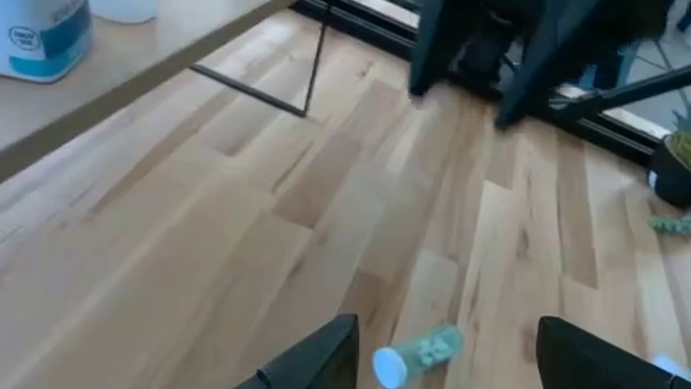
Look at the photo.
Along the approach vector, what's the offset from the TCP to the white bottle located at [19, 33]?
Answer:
0.080 m
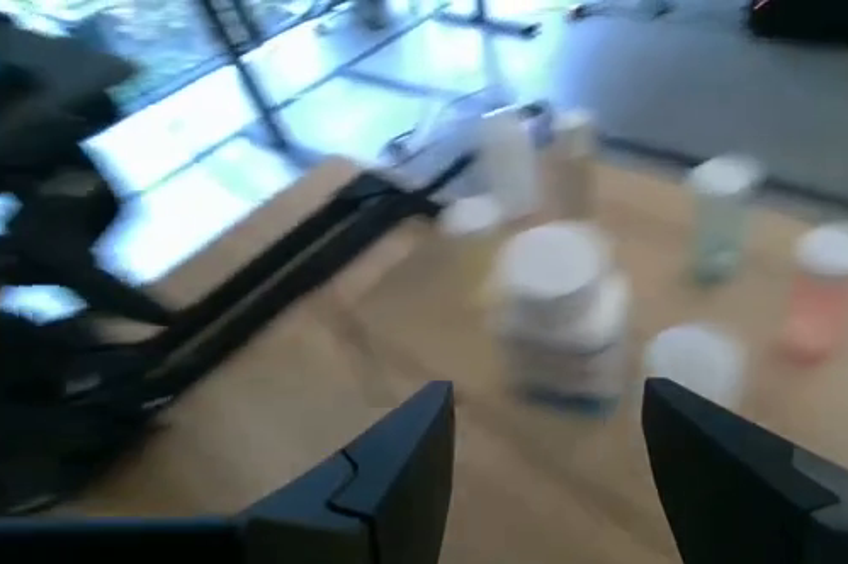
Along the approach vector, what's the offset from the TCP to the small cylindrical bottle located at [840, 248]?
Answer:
0.112 m
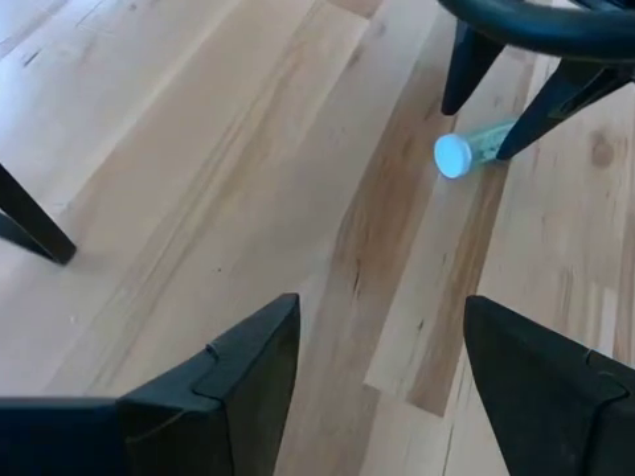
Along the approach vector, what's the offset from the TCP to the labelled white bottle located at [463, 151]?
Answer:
0.167 m
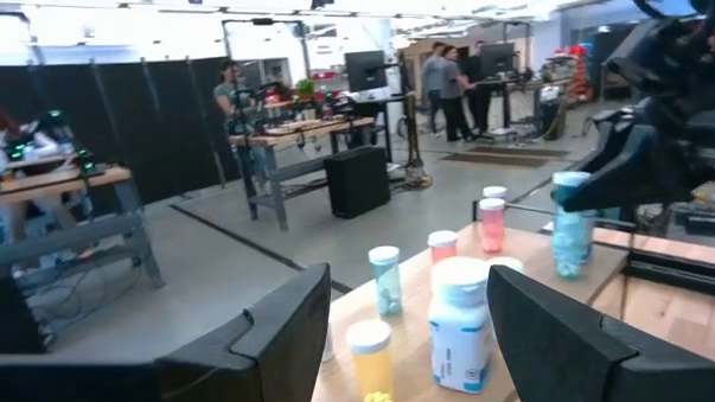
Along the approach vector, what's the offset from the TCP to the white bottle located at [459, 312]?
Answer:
0.111 m
